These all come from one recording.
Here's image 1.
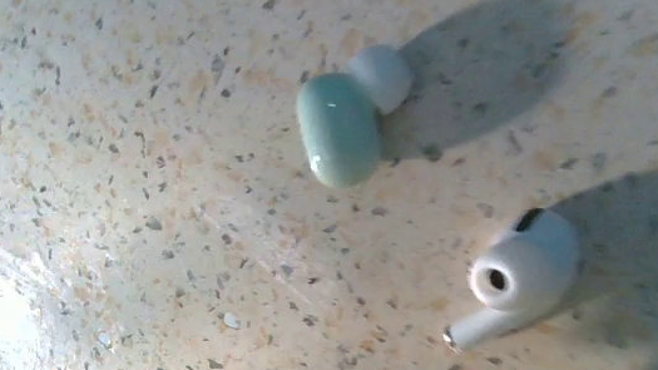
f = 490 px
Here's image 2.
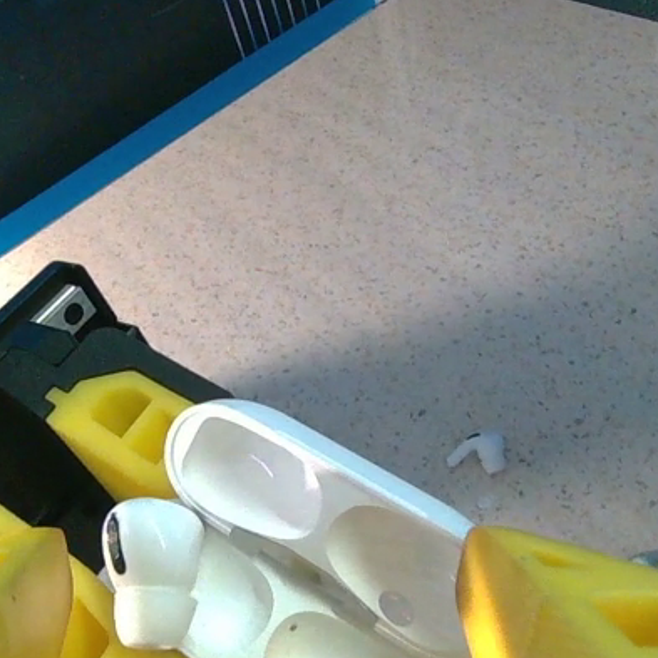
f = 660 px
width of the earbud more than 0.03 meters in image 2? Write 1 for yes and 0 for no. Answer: 0
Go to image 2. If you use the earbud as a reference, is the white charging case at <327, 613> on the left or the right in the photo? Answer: right
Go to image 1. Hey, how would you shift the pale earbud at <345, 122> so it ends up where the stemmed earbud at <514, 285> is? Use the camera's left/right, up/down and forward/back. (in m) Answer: right: 0.030; down: 0.029; forward: 0.000
